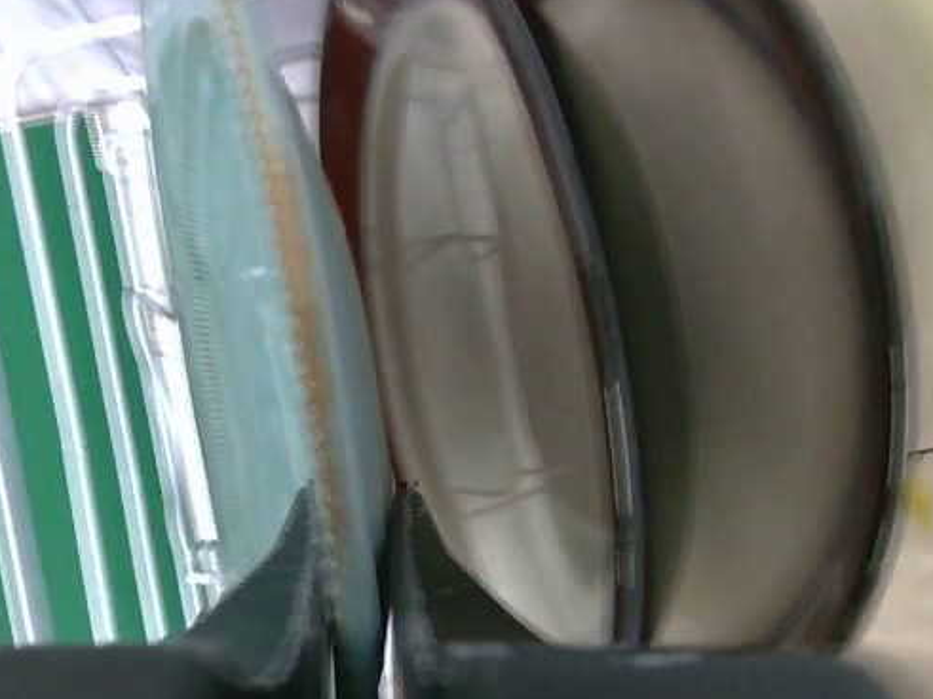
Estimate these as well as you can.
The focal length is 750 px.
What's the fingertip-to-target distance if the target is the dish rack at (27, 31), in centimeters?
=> 20.5 cm
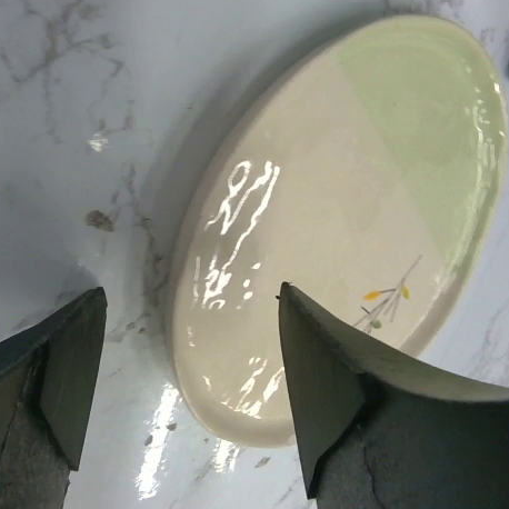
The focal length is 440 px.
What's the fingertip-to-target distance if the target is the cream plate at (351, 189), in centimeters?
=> 9.9 cm
